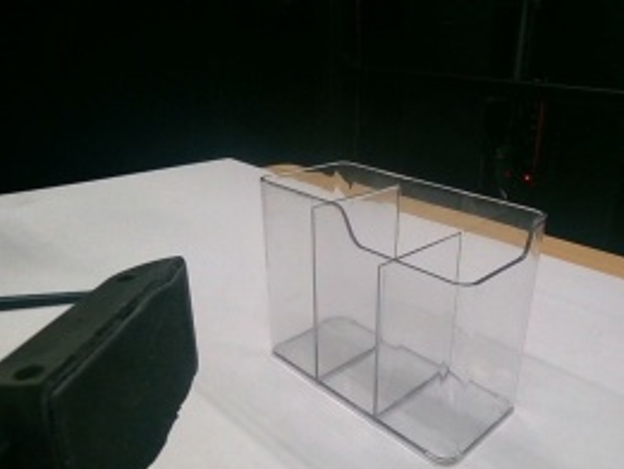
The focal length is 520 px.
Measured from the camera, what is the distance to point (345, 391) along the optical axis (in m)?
0.26

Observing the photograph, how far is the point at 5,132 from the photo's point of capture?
1.11m

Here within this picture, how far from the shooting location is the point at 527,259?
20.1 cm

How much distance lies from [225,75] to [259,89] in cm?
11.1

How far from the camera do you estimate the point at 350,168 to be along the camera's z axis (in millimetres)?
293

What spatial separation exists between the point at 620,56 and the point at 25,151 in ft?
5.01

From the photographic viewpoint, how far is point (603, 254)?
1.544 ft

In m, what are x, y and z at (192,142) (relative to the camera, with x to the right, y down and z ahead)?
(-0.297, -0.234, 1.383)

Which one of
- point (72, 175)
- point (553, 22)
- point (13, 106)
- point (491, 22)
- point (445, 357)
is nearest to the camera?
point (445, 357)

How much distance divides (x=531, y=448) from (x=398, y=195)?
0.451 feet

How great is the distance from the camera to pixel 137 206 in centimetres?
55.3

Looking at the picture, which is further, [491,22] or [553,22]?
[553,22]

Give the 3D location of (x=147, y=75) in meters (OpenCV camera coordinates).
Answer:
(-0.374, -0.367, 1.269)

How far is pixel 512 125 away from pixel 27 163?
1.59 m

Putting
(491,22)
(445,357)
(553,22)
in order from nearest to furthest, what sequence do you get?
(445,357) → (491,22) → (553,22)

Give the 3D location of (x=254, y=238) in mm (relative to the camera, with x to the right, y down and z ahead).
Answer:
(-49, 3, 472)

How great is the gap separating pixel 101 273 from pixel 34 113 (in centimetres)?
87.1

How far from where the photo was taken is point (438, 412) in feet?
0.68

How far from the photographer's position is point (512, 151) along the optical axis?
195.1 cm

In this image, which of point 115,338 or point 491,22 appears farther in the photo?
point 491,22

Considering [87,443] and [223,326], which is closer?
[87,443]

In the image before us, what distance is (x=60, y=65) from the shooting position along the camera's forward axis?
1146 millimetres

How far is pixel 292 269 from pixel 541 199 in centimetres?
197.3
